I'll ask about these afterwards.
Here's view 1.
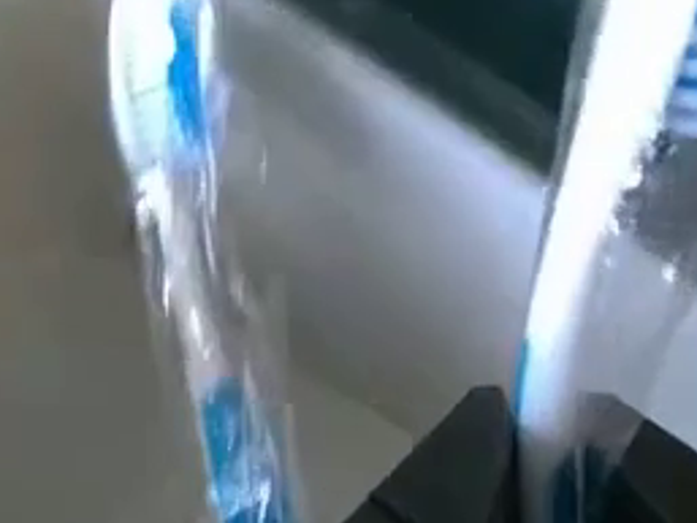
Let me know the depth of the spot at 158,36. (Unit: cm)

approximately 13.9 cm

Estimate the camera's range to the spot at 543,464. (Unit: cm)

approximately 8.5 cm

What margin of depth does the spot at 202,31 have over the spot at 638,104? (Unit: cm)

approximately 6.7 cm

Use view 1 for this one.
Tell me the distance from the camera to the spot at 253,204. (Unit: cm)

approximately 17.6 cm

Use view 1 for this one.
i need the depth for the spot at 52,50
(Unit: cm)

approximately 15.7 cm

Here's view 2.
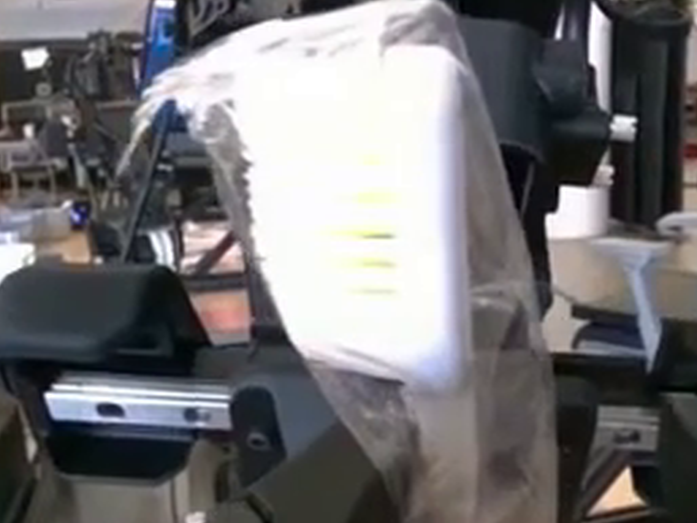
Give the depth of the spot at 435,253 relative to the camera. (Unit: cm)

approximately 7.2 cm

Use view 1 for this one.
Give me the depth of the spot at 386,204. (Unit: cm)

approximately 16.5 cm

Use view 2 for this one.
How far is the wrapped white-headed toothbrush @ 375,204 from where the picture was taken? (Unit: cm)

approximately 7.1 cm

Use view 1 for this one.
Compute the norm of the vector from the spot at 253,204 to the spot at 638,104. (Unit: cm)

approximately 11.1 cm

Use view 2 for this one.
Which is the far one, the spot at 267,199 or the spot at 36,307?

the spot at 36,307

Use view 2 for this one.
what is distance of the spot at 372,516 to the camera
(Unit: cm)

approximately 7.8 cm

